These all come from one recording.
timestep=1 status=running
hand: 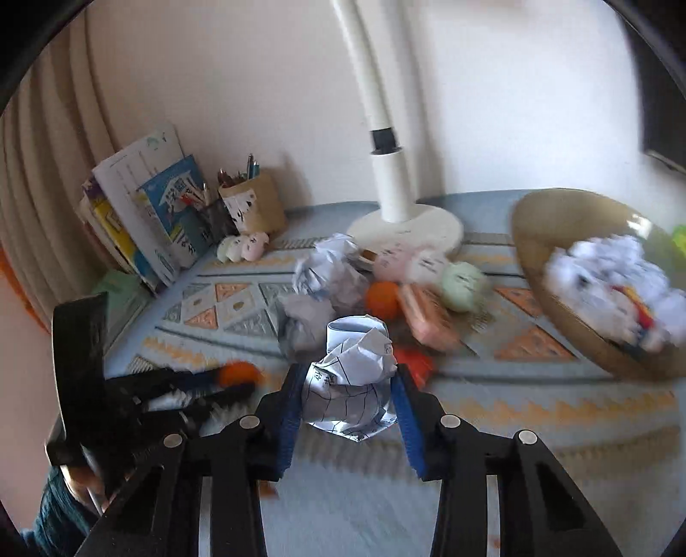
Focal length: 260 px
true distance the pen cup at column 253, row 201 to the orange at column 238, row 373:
12.2 inches
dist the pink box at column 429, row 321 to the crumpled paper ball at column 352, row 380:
3.8 inches
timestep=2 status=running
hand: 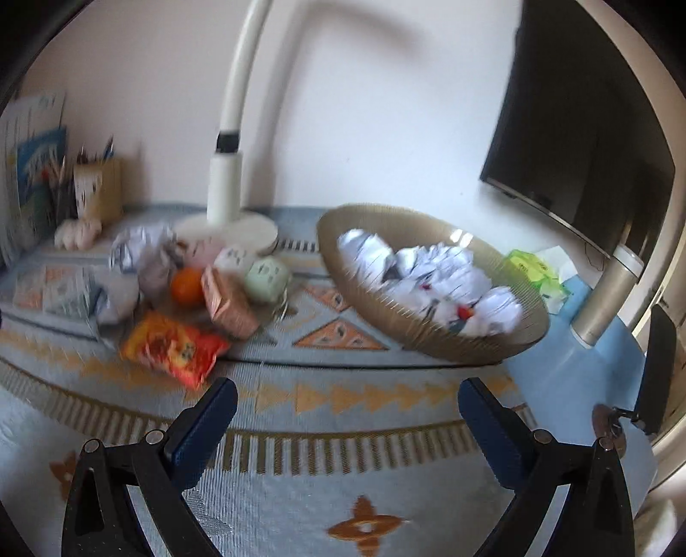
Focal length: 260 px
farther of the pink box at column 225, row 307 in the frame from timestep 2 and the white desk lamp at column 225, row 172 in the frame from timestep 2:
the white desk lamp
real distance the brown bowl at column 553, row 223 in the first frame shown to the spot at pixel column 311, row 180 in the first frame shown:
15.2 inches
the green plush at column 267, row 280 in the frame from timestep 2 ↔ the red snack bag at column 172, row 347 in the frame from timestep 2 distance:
4.2 inches
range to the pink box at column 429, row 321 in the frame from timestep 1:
7.4 inches
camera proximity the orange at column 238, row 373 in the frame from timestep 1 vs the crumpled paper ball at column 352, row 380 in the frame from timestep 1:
the crumpled paper ball
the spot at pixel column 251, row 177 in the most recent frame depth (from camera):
14.5 inches
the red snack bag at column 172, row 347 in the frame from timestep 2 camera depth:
6.0 inches
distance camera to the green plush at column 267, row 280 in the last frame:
9.1 inches
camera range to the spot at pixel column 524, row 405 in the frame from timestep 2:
8.2 inches
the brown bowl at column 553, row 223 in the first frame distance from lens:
9.2 inches
